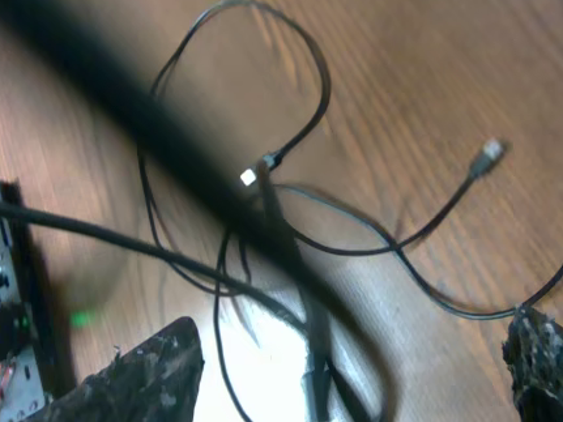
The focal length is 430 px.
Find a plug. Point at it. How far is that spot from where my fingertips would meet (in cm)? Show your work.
Where the fingertips would meet: pixel (341, 356), depth ≈ 9.5 cm
Plug: pixel (490, 154), depth ≈ 35.6 cm
Forward = object depth − fingertip depth = 35.6 − 9.5 = 26.1 cm
Right of the fingertips ≈ 12.5 cm
Down from the fingertips ≈ -7.3 cm
Straight-line distance = √(forward² + right² + down²) = √(26.1² + 12.5² + (-7.3)²) = 29.8 cm
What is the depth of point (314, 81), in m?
0.433
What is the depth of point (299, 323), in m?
0.381
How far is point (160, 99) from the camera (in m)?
0.503
